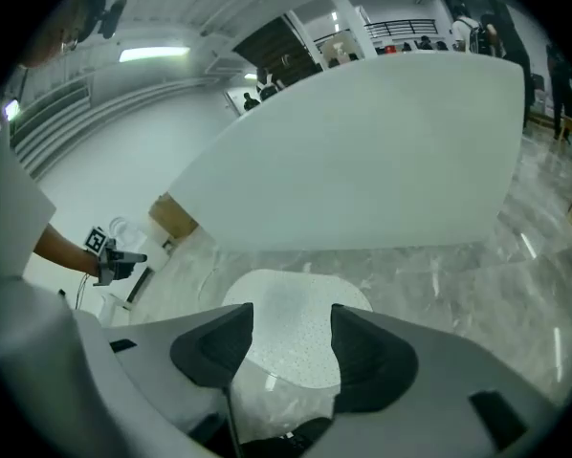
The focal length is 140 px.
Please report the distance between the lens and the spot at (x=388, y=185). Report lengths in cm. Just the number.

34.4

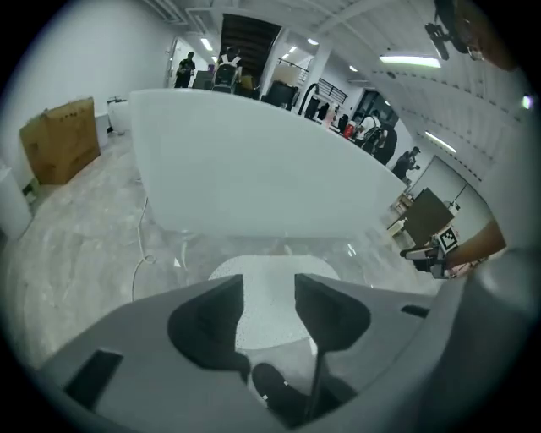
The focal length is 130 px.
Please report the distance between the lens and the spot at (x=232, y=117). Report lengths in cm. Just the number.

32.4

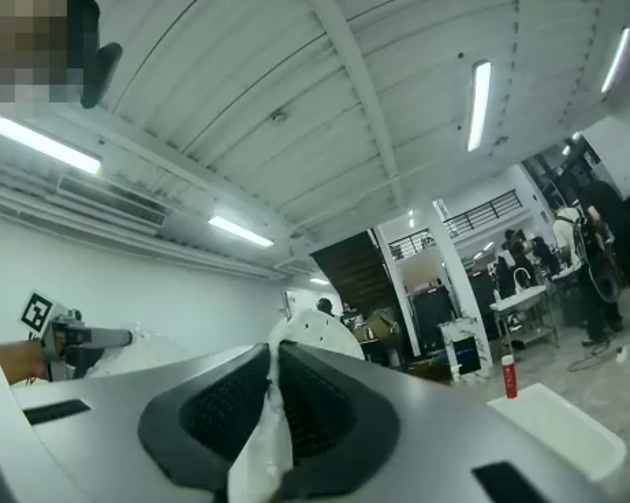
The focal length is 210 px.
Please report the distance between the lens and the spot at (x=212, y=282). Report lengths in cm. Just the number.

333.6

